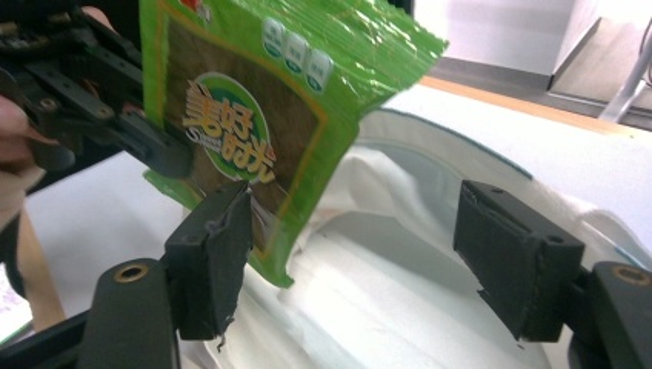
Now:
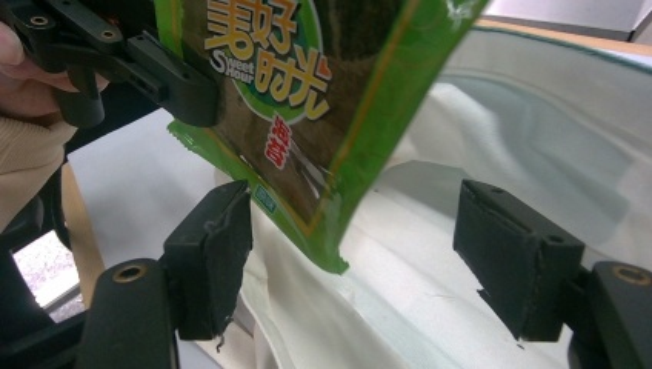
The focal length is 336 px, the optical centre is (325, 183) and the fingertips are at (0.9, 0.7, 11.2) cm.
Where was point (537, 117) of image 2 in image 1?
[445, 181]
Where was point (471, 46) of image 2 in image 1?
[393, 124]
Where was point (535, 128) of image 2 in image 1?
[445, 190]
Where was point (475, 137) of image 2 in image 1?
[400, 196]
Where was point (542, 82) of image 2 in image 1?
[444, 157]
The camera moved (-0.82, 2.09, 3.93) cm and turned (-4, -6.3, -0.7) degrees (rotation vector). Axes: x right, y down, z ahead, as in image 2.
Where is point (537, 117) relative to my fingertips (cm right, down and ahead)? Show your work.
Match in image 1: (445, 181)
Lens distortion: small
Without the rotation = (445, 181) rotated by (4, 6.3, 0.7) degrees = (489, 159)
Disparity in x = 489 - 537 = -48 px
Pixels from centre = 489 - 325 = 164 px
Depth = (focal length * move right - pixels from centre * move ahead) / disparity = (336 * (-0.82) - 164 * 3.93) / (-48) = (-275.52 - 644.52) / (-48) = -920.04 / (-48) = 19.2 cm
Right of the camera ≈ 12.3 cm
Down from the camera ≈ -3.8 cm
Offset = (right, down, depth) - fingertips = (12.3, -3.8, 19.2) - (0.9, 0.7, 11.2) = (11.4, -4.5, 8.0) cm
Would the fingertips close on that exact spot? no
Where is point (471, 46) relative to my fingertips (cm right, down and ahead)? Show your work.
Match in image 1: (393, 124)
Lens distortion: small
Without the rotation = (393, 124) rotated by (4, 6.3, 0.7) degrees = (435, 98)
Disparity in y = 98 - 46 = 52 px
Pixels from centre = 98 - 183 = -85 px
Depth = (focal length * move down - pixels from centre * move ahead) / disparity = (336 * 2.09 - (-85) * 3.93) / 52 = (702.24 - (-334.05)) / 52 = 1036.29 / 52 = 19.9 cm
Right of the camera ≈ 8.8 cm
Down from the camera ≈ -8.3 cm
Offset = (right, down, depth) - fingertips = (8.8, -8.3, 19.9) - (0.9, 0.7, 11.2) = (7.9, -9.0, 8.7) cm
Would the fingertips close on that exact spot? no
